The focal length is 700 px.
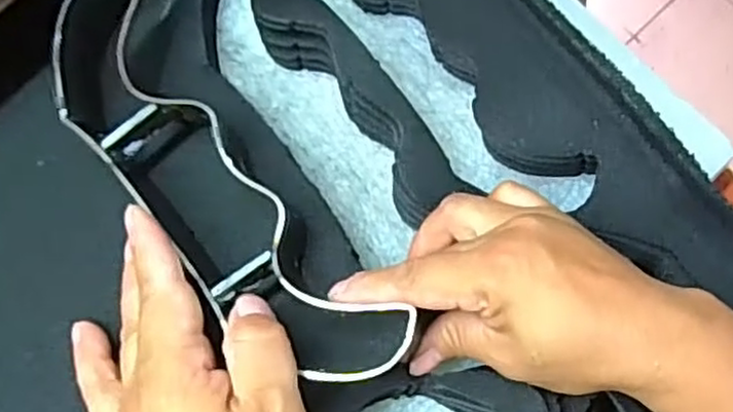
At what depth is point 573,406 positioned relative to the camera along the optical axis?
310 mm

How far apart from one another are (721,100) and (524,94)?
4.102 feet

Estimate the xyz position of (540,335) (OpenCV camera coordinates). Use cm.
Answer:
(6.9, 5.2, 27.4)

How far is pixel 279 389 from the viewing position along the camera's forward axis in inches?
11.57

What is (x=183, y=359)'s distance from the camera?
298 mm

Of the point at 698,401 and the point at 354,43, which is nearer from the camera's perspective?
the point at 698,401

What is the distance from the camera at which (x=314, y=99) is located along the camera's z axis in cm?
40.1

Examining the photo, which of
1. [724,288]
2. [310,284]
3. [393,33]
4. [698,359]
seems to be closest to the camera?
[698,359]

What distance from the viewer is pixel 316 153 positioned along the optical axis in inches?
15.44

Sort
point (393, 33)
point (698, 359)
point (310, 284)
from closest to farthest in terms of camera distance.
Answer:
1. point (698, 359)
2. point (310, 284)
3. point (393, 33)

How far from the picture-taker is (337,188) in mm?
385

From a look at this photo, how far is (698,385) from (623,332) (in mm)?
38

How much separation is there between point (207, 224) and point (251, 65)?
0.314ft

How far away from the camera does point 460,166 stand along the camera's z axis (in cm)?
37.4

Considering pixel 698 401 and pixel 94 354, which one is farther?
pixel 94 354

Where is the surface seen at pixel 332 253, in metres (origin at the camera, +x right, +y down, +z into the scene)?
(-0.014, 0.023, 0.356)

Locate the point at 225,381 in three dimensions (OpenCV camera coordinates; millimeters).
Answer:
(-53, 71, 299)

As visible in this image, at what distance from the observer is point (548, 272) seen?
27.5 cm

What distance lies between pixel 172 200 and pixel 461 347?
158 mm

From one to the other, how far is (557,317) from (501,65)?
131 millimetres

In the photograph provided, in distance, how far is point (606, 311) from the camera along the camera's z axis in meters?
0.27

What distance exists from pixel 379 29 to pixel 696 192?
0.19 metres

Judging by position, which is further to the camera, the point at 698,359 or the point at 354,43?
the point at 354,43
